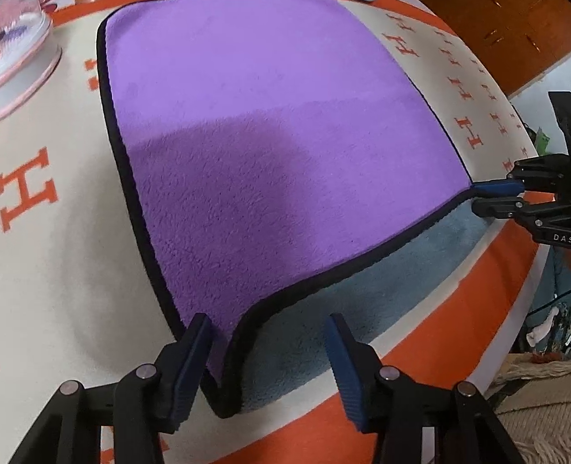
### Along the viewing direction, how far away is the spot at (78, 298)? Use a full sentence.
The estimated depth of the spot at (78, 298) from the camera is 10.6 centimeters.

### Judging from the image, how far is the spot at (438, 96) from the spot at (48, 211)? Use a full sentence.
The distance separating the spot at (438, 96) and the spot at (48, 211) is roughly 39.6 centimeters.

### In this photo, does the spot at (48, 211) lie less than 18 centimeters from the point the shot was taken from? Write 1 for yes and 0 for no.
1

### For this image, determine the depth of the spot at (222, 33). Use a full sentence.
The image puts the spot at (222, 33) at a depth of 17.8 centimeters.

### Which one is more in the foreground, the spot at (282, 138) or the spot at (287, 269)? Use a full sentence.
Weighing the spot at (282, 138) against the spot at (287, 269) for camera distance, the nearer is the spot at (287, 269).

### Of the spot at (438, 96) and the spot at (300, 25), which sits deeper in the scene? Use a full sentence.
Between the spot at (438, 96) and the spot at (300, 25), the more distant from the lens is the spot at (438, 96).

### Distance between the spot at (300, 25) and the spot at (287, 269) please
Use a full sentence.
The vector from the spot at (300, 25) to the spot at (287, 269) has a length of 23.8 centimeters.

